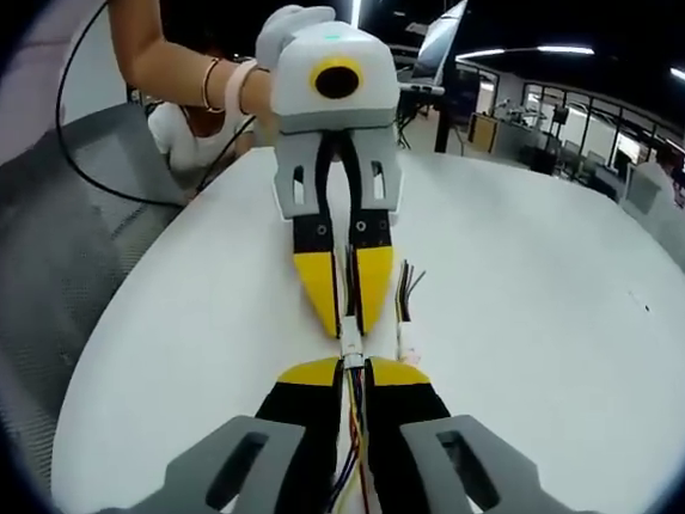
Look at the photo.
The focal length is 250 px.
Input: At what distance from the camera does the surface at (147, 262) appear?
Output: 19.1 cm
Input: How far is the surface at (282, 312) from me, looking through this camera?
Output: 16.1 cm
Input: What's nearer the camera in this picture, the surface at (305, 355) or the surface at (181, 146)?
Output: The surface at (305, 355)
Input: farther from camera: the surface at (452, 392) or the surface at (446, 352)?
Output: The surface at (446, 352)
